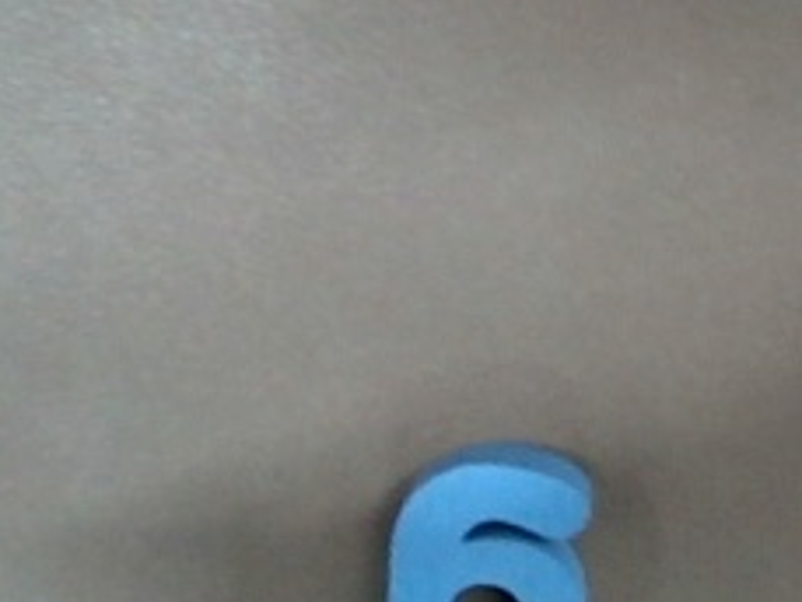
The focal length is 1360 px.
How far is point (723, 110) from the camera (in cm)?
15.7
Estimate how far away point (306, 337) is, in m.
0.165
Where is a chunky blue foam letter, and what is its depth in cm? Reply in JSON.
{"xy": [492, 519], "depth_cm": 16.1}
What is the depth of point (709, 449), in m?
0.164
